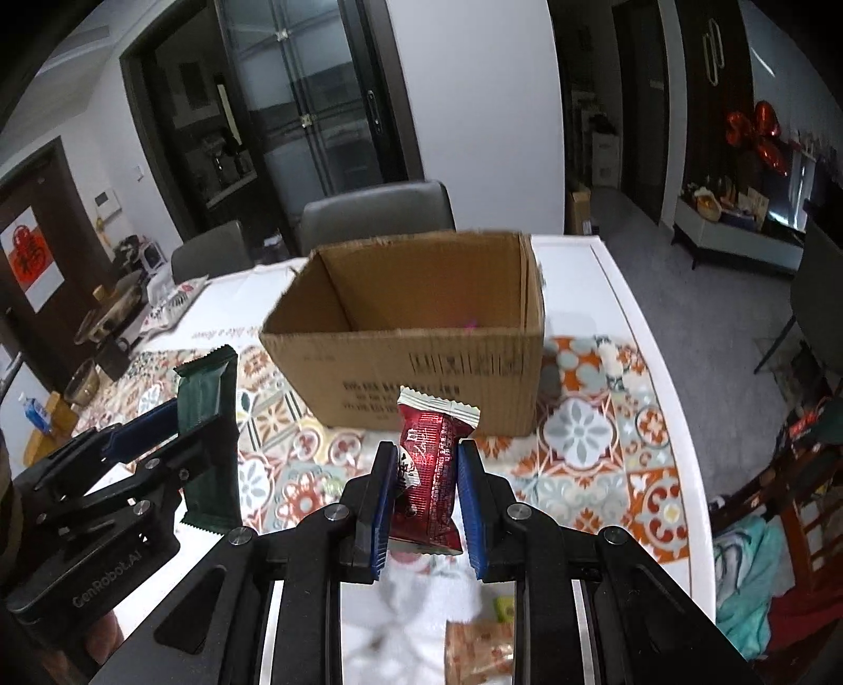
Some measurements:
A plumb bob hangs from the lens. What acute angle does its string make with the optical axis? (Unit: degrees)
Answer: 48°
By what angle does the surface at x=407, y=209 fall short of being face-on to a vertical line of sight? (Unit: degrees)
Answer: 59°
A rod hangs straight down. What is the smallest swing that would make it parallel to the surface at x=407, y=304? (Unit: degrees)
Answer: 1°
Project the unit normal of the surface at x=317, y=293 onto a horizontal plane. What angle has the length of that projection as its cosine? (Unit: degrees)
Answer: 0°
